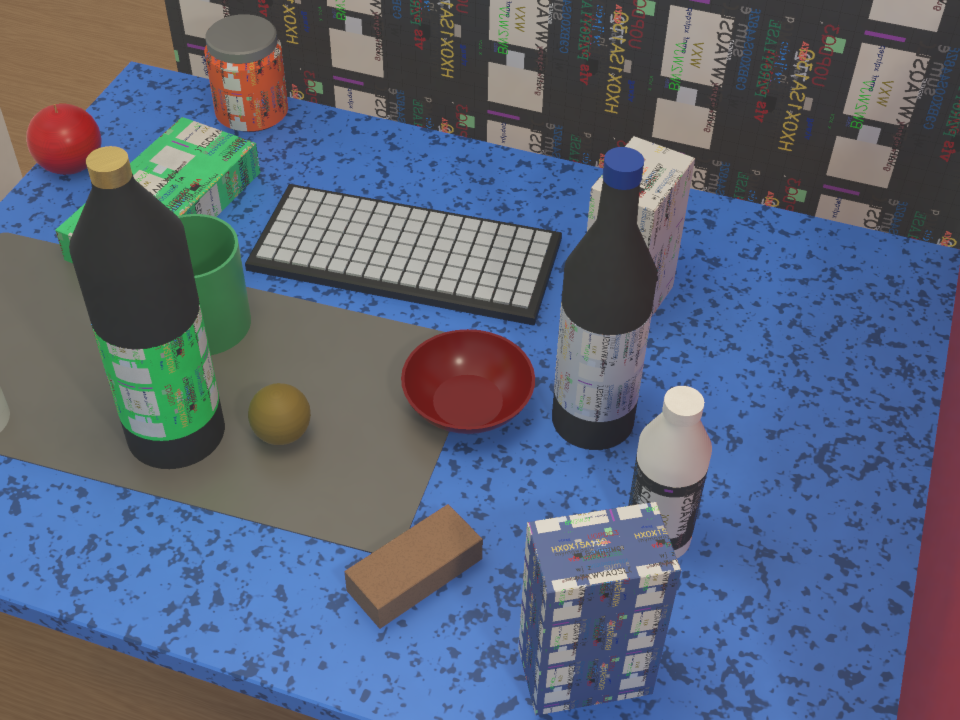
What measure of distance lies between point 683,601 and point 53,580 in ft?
1.700

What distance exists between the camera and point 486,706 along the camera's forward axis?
986mm

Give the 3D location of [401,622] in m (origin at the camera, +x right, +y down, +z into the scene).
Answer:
(-0.063, 0.212, 1.035)

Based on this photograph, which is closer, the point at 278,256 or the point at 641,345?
the point at 641,345

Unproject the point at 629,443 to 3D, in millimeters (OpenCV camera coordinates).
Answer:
(135, 76, 1163)

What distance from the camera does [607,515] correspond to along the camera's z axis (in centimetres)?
89.6

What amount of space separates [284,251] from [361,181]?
0.150 metres

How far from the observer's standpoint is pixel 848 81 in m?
1.376

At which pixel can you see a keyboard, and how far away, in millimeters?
[407,253], 1305 millimeters

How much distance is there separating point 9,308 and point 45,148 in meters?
0.197

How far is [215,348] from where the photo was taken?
1.222 m

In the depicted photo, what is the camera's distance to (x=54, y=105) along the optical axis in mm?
1359

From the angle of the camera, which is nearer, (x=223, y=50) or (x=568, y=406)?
(x=568, y=406)

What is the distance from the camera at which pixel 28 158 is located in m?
2.544

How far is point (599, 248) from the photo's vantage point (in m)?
1.006

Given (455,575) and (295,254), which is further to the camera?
(295,254)

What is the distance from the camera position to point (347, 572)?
1.030 meters

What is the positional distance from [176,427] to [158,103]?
1.807 ft
